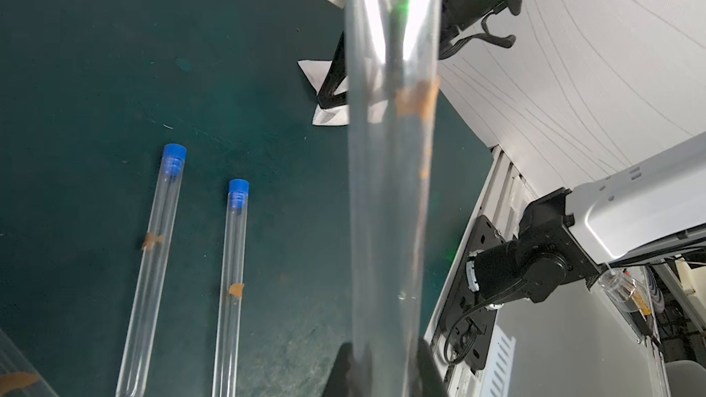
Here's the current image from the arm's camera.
whats the distance to the blue cap at pixel (173,156) from the gripper fingers
[centimeters]
23.1 centimeters, roughly.
